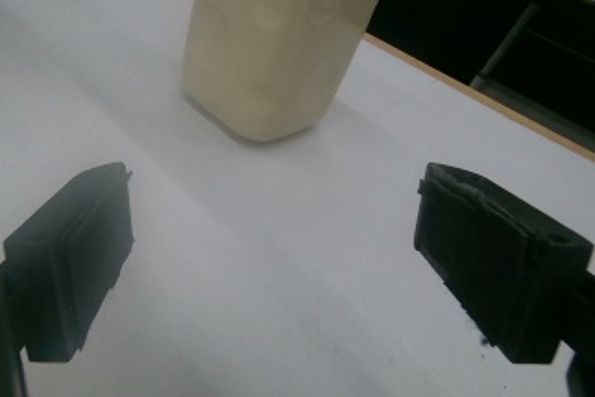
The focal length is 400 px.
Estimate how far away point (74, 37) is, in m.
0.289
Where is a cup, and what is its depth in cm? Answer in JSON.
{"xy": [279, 41], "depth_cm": 19.4}
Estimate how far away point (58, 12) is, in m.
0.312
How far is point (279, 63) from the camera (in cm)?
20.2
